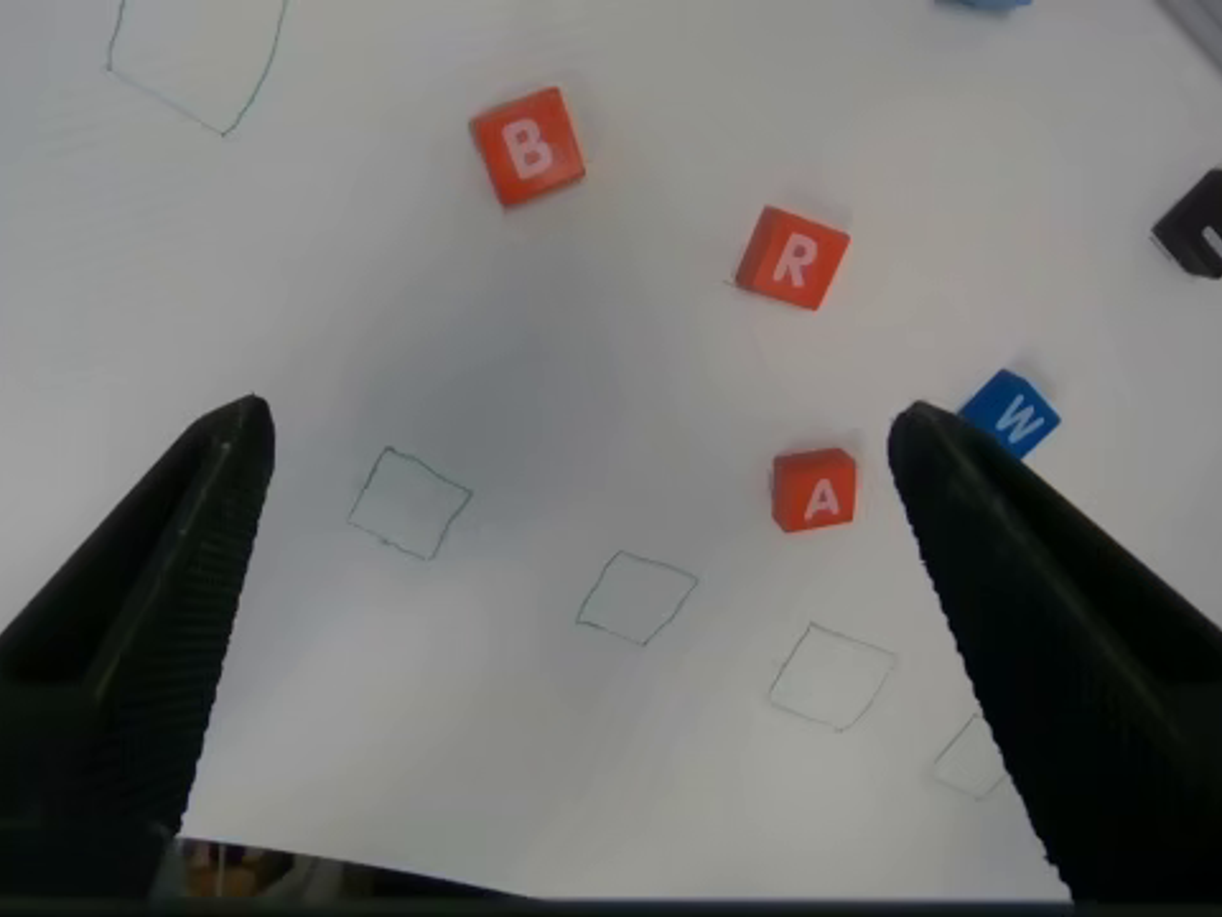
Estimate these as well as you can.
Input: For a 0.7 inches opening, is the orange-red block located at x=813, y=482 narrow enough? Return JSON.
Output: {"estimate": false}
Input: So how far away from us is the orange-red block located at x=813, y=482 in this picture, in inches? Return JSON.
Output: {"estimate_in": 13.0}
